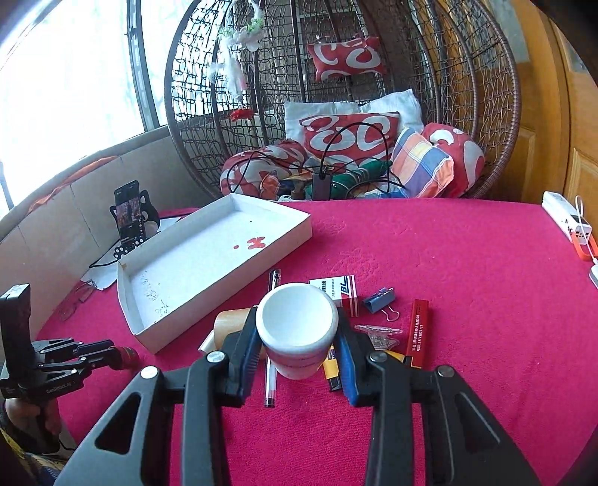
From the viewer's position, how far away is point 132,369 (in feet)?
0.677

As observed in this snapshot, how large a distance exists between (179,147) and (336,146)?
53.2 cm

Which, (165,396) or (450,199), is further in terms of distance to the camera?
(450,199)

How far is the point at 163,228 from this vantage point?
20.99 inches

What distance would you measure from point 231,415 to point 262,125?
94.5cm

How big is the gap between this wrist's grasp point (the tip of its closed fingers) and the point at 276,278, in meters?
0.119

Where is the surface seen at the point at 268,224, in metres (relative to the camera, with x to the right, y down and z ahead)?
(-0.054, -0.054, 0.431)

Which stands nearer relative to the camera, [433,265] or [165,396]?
[165,396]

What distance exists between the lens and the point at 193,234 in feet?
1.524

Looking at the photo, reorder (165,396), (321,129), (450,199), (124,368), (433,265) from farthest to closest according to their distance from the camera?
(321,129)
(450,199)
(433,265)
(124,368)
(165,396)

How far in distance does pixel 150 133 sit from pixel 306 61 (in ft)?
2.369

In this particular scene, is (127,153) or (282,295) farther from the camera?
(127,153)

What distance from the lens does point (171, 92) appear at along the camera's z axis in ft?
1.602

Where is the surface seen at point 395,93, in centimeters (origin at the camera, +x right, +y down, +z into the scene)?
(39.8, -64.3, 70.5)

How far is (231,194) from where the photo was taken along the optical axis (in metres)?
0.503

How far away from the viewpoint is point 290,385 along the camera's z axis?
183 millimetres

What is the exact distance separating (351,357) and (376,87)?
111.3cm

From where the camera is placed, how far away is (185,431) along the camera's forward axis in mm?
40

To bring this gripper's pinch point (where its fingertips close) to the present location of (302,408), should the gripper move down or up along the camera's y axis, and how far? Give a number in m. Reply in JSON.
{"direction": "down", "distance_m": 0.096}

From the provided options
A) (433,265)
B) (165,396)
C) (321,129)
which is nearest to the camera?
(165,396)

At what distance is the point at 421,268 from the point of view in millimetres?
264

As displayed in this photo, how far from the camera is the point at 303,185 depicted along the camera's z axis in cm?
53.6

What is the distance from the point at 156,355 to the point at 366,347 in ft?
0.866

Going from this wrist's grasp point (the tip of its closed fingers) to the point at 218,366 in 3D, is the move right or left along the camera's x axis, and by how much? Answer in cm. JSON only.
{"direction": "left", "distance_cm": 2.8}

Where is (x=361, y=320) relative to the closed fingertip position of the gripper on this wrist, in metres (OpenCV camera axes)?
(0.066, 0.033, 0.097)

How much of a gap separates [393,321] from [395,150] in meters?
0.596

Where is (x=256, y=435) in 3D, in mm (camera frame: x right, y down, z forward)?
(-34, 154, 147)
